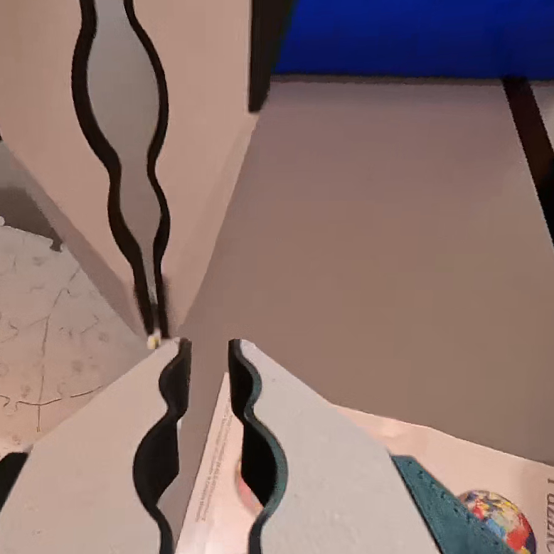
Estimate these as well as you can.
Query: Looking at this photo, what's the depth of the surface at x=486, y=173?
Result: about 40.7 centimetres
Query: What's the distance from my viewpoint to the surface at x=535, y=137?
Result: about 43.8 centimetres
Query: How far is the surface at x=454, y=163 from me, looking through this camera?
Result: about 40.6 centimetres
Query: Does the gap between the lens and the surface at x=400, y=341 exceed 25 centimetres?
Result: yes
